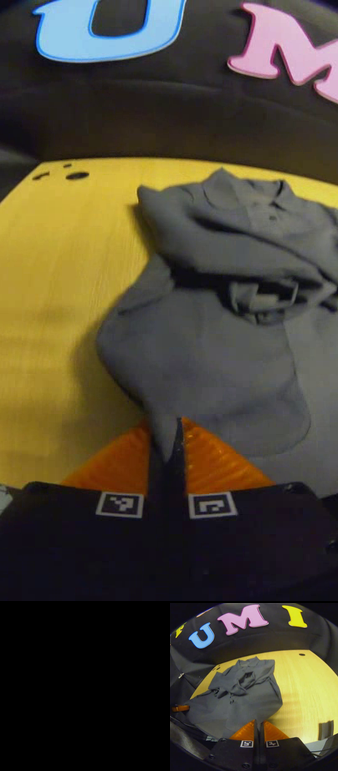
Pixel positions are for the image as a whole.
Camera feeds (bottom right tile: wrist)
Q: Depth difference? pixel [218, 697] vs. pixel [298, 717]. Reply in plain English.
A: Close to 4.8 inches.
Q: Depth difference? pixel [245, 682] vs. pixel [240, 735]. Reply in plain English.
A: Close to 8.6 inches.
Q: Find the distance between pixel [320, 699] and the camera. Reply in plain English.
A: Pixel [320, 699] sits about 7.8 inches away.
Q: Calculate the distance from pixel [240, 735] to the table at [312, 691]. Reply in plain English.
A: They're about 12.1 inches apart.
